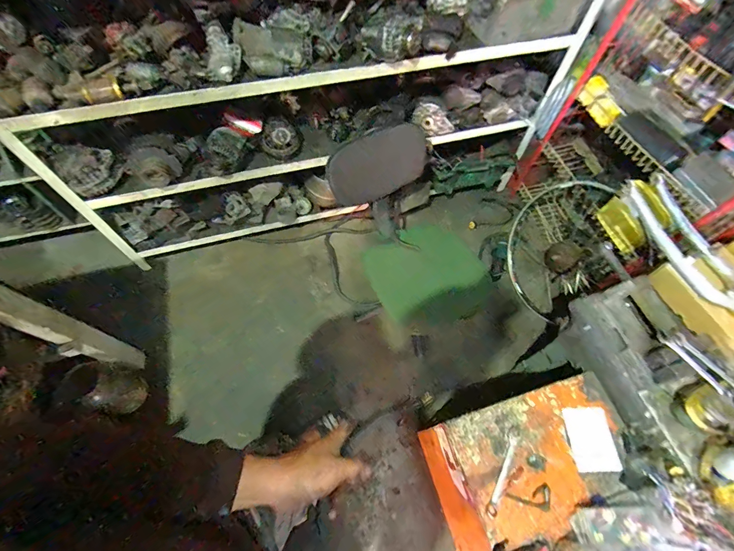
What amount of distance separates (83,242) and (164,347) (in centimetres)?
55.3

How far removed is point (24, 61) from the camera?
0.844m

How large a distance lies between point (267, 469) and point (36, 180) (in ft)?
4.138

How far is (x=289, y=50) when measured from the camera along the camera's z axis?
95.0 cm

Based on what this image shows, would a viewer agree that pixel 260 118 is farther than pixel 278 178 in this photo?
No

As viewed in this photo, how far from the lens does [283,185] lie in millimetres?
1362

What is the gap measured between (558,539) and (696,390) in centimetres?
44.7

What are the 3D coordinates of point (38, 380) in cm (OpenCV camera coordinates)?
(-77.0, 24.6, 81.7)

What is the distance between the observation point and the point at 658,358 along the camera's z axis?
786 millimetres

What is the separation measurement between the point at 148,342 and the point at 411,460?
1.077m

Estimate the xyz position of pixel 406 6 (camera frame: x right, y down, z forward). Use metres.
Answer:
(0.116, -0.795, 1.029)

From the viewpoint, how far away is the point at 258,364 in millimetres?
1290

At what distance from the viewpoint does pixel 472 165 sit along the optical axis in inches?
56.76

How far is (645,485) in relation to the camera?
2.454 ft

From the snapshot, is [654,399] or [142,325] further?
[142,325]

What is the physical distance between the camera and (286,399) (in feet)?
4.036

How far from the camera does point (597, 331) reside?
34.94 inches

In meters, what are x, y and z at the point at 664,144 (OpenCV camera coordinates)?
(0.884, -0.389, 1.035)

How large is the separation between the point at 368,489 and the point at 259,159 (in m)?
1.137

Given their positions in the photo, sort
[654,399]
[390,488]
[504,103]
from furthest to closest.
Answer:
[504,103], [390,488], [654,399]

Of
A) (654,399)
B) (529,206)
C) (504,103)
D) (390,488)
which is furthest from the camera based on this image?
(529,206)

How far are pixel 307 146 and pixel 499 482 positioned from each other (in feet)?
3.706

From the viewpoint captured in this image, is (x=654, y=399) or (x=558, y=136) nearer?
(x=654, y=399)
